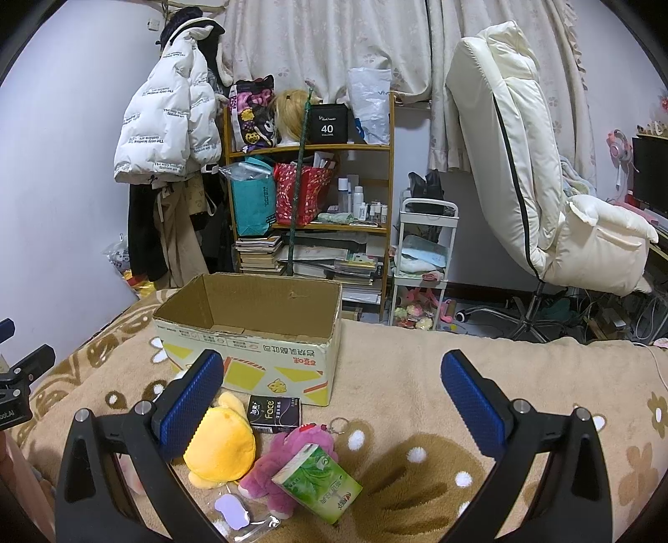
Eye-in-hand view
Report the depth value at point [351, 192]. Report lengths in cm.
about 106.0 cm
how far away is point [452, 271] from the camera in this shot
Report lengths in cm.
about 128.8 cm
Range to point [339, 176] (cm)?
about 112.9 cm
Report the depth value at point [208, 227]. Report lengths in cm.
about 115.7 cm
